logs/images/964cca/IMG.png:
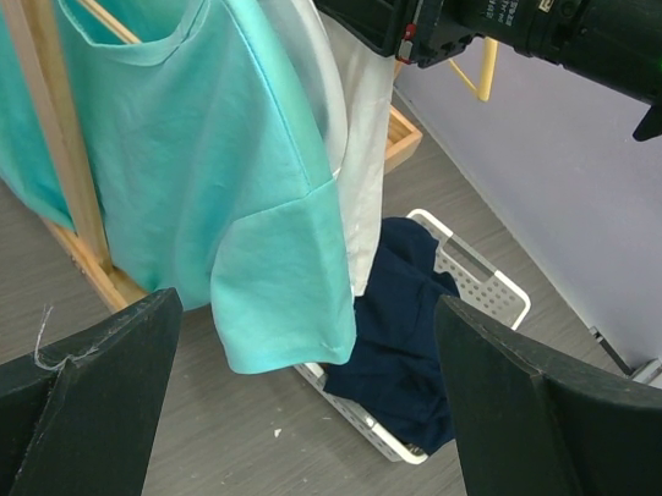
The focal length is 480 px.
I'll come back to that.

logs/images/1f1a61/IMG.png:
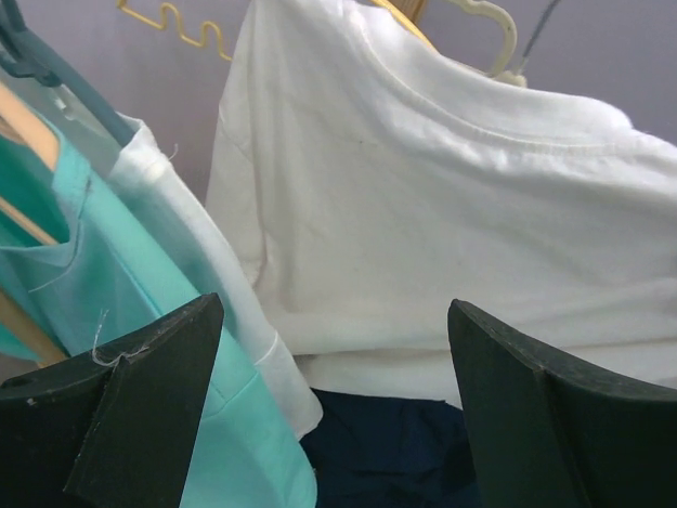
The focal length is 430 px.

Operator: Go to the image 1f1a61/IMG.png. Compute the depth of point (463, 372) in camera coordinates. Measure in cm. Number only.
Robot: 13.0
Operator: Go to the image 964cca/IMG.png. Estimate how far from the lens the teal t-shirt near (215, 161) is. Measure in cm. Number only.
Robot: 31.2
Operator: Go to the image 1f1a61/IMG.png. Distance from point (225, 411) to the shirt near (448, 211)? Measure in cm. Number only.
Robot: 16.6
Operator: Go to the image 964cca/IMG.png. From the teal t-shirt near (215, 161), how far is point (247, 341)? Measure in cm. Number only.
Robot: 12.8
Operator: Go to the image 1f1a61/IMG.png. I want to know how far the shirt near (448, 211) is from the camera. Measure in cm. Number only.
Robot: 24.3
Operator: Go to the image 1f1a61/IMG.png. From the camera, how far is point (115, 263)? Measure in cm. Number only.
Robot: 20.3
